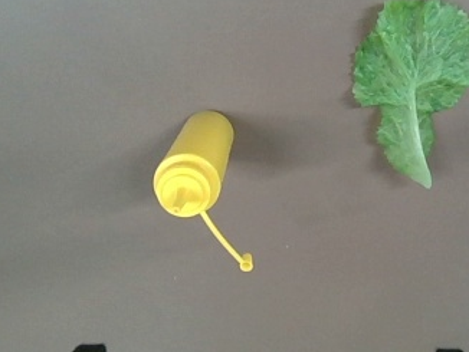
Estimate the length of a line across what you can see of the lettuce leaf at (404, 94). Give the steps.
True size ≈ 14.1 cm
Endpoints: (382, 146), (444, 2)
Size in the image = √((444 − 382)² + (146 − 2)²) = 157 px
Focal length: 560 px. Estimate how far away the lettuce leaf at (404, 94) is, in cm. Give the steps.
Depth = focal length × true size ÷ size in the image = 560 × 14.1 ÷ 157 = 50.3 cm
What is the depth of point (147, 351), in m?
0.608
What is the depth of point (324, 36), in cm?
50.5
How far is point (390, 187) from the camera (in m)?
0.560
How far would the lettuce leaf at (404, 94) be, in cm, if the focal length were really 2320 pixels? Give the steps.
Depth = focal length × true size ÷ size in the image = 2320 × 14.1 ÷ 157 = 208.4 cm
